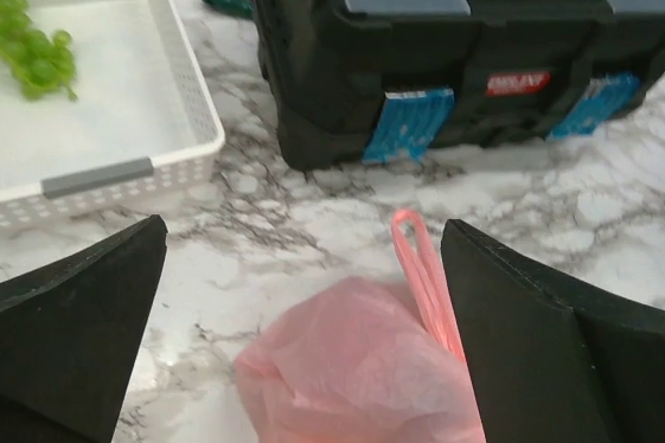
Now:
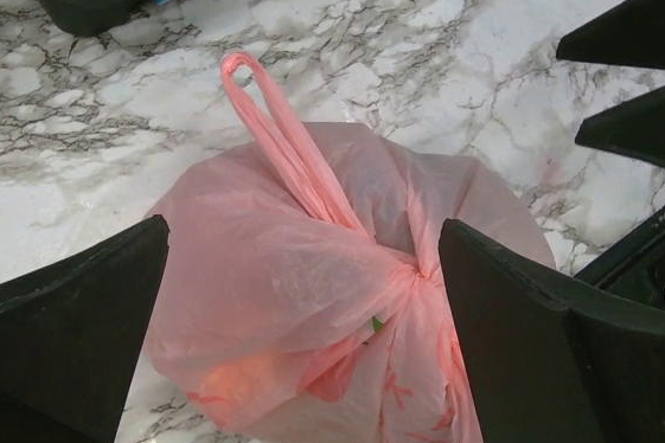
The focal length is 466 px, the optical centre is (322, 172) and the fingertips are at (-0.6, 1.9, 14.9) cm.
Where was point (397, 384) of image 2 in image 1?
out of view
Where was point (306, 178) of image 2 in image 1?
[438, 313]
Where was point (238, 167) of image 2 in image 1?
[386, 289]
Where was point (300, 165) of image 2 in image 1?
[436, 302]
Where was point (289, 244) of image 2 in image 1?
[417, 351]
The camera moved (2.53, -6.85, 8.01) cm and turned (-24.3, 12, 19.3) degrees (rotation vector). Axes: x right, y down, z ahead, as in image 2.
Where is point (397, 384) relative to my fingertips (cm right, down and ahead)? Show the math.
Match in image 1: out of view, so can't triangulate
Depth by eye: about 24.7 cm
Right of the camera = (x - centre x) * depth / focal length = (397 - 322) * 24.7 / 466 = 4.0 cm
Down from the camera = (y - centre y) * depth / focal length = (384 - 172) * 24.7 / 466 = 11.2 cm
From the fingertips = (right, down, depth) - fingertips = (4.0, 11.2, 24.7) - (-0.6, 1.9, 14.9) = (4.6, 9.3, 9.8) cm
If I closed now, would that point be between the fingertips? no
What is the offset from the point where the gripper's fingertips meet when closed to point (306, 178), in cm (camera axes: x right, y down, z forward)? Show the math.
Match in image 1: (438, 313)
Lens distortion: small
Corrected for the turn = (438, 313) rotated by (24.3, -12, -19.3) degrees = (342, 85)
Parallax in y = 85 - 178 = -93 px
Pixels from centre = 85 - 172 = -87 px
Depth = (focal length * move down - pixels from centre * move ahead) / parallax = (466 * (-6.85) - (-87) * 8.01) / (-93) = (-3192.1 - (-696.87)) / (-93) = -2495.23 / (-93) = 26.8 cm
Right of the camera = (x - centre x) * depth / focal length = (306 - 322) * 26.8 / 466 = -0.9 cm
Down from the camera = (y - centre y) * depth / focal length = (178 - 172) * 26.8 / 466 = 0.3 cm
From the fingertips = (right, down, depth) - fingertips = (-0.9, 0.3, 26.8) - (-0.6, 1.9, 14.9) = (-0.3, -1.6, 11.9) cm
If I closed now, would that point be between the fingertips? no
